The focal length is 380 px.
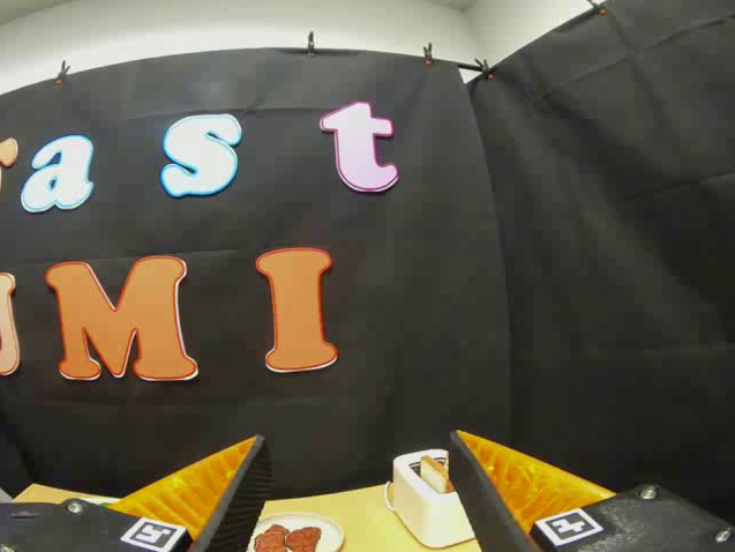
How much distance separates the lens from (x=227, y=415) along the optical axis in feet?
2.49

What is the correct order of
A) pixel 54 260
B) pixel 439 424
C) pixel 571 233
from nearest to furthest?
pixel 54 260, pixel 571 233, pixel 439 424

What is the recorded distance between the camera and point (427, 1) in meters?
1.45

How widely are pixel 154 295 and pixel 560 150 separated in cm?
109.4

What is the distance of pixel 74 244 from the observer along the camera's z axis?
0.66 metres

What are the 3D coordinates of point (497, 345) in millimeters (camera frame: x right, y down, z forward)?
(381, 229, 1009)

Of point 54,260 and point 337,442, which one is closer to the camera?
point 54,260

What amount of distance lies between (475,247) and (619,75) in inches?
27.23

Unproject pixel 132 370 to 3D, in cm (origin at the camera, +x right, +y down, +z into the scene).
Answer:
(-53.3, 24.5, 69.0)

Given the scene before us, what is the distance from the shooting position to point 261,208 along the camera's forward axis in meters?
0.82

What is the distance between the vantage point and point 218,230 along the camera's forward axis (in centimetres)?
78.7

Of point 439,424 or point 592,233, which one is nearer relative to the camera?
point 592,233

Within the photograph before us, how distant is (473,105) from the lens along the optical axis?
1.13 m

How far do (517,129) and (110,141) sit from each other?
3.737 feet

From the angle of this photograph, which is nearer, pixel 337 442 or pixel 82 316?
pixel 82 316

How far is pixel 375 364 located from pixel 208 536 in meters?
0.85

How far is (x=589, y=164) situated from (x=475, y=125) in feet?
1.46

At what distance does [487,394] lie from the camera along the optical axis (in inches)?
38.75

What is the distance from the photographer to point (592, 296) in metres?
0.78

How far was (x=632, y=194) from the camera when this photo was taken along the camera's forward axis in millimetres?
670

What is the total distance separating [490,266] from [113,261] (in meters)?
0.99

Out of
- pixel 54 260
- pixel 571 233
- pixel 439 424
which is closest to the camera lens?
pixel 54 260

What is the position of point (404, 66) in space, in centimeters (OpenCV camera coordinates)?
(12.8, -76.8, 101.3)
